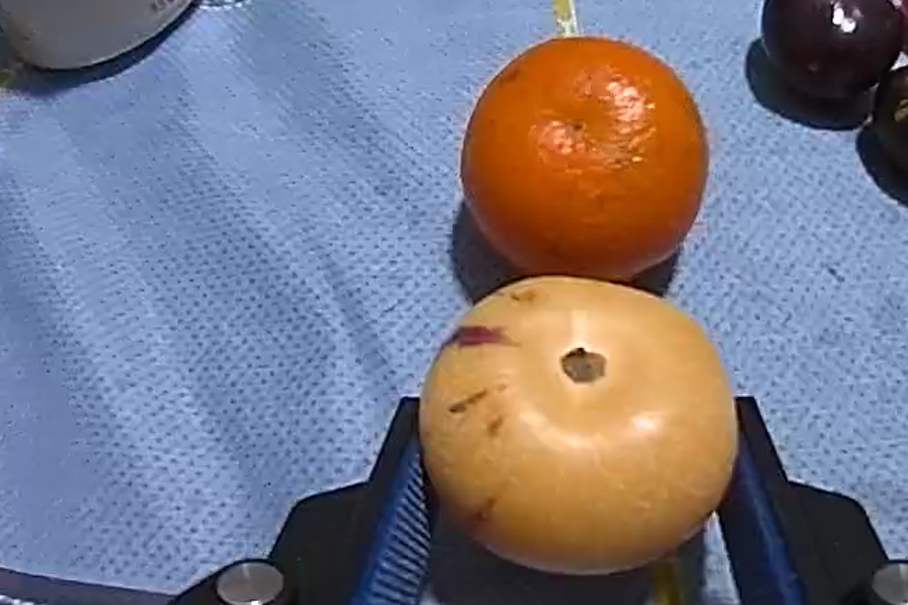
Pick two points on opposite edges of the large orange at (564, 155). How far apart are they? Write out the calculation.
Physical span ≈ 4.3 cm
Edges: (462, 147), (706, 167)
Apparent span = √((706 − 462)² + (167 − 147)²) = 245 px
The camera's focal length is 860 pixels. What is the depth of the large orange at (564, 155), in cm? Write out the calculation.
Distance = focal length × physical span ÷ apparent span = 860 × 4.3 ÷ 245 = 15.1 cm
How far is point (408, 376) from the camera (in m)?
0.155
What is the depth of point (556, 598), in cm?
13.1
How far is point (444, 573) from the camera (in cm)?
13.3
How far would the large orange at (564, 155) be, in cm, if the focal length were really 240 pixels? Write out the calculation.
Distance = focal length × physical span ÷ apparent span = 240 × 4.3 ÷ 245 = 4.2 cm
